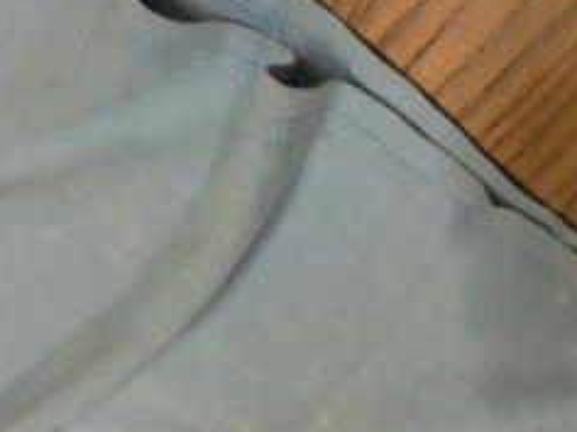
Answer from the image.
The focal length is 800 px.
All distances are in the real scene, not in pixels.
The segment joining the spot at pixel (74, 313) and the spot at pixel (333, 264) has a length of 10 cm.
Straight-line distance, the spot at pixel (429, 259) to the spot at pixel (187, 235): 8 cm.
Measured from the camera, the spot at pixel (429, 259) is 22 cm away.
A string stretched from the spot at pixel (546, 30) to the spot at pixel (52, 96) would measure 15 cm.
